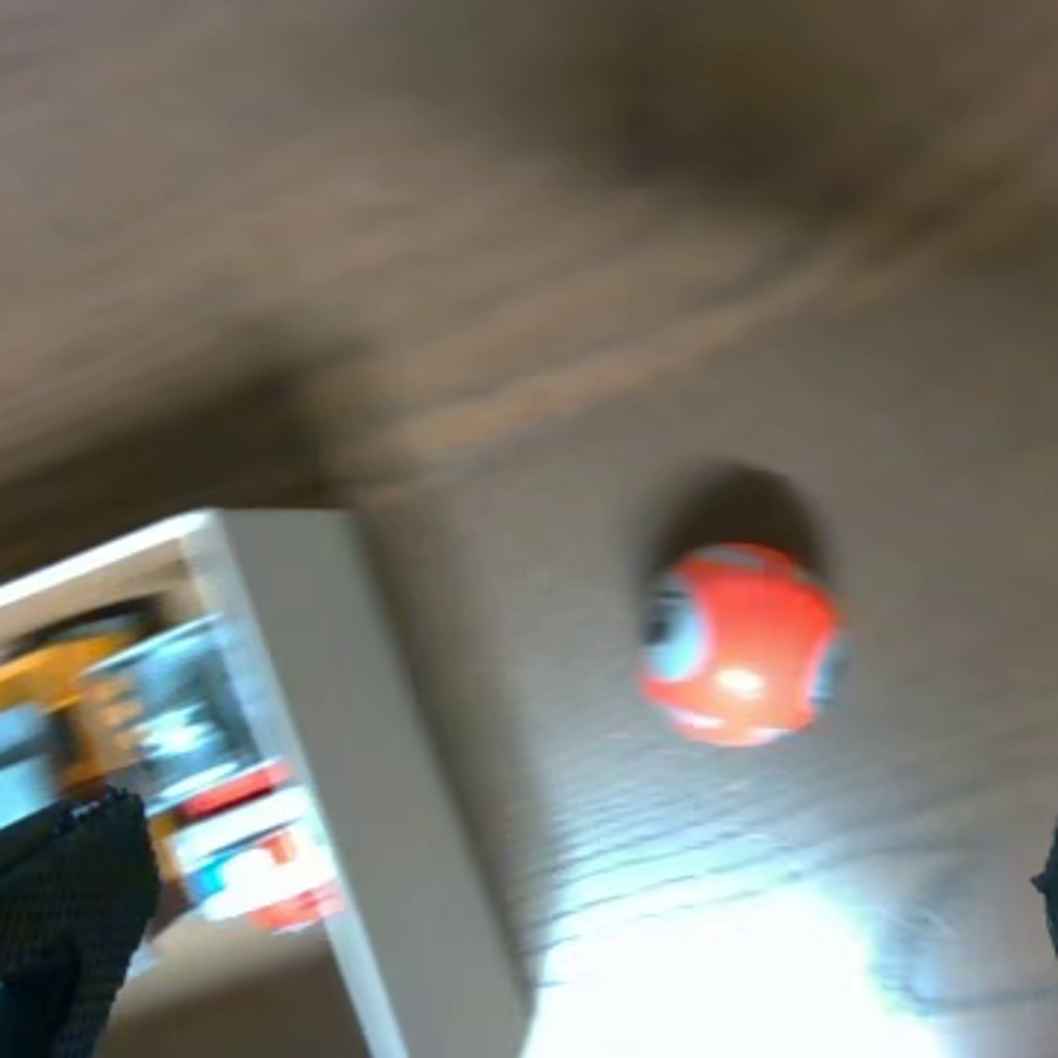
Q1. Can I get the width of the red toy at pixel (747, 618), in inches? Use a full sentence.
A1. The red toy at pixel (747, 618) measures 2.1 inches across.

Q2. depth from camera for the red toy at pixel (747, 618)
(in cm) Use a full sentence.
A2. From the lens, the red toy at pixel (747, 618) is about 25.9 centimetres away.

